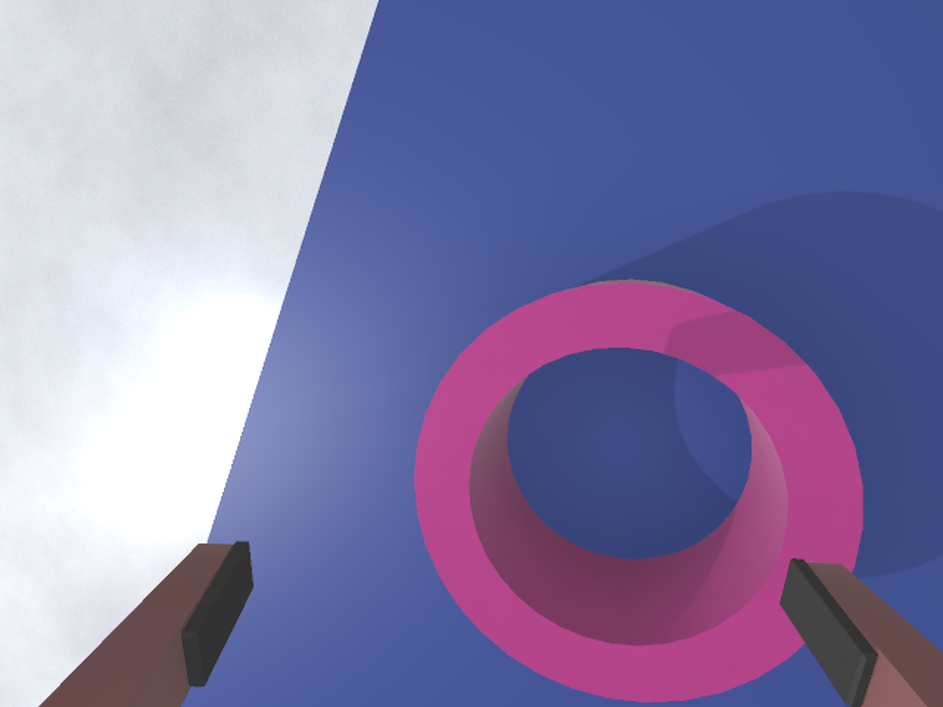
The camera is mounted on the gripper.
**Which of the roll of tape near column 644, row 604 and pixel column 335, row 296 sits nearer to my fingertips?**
the roll of tape near column 644, row 604

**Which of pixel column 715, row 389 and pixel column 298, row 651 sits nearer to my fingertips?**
pixel column 715, row 389

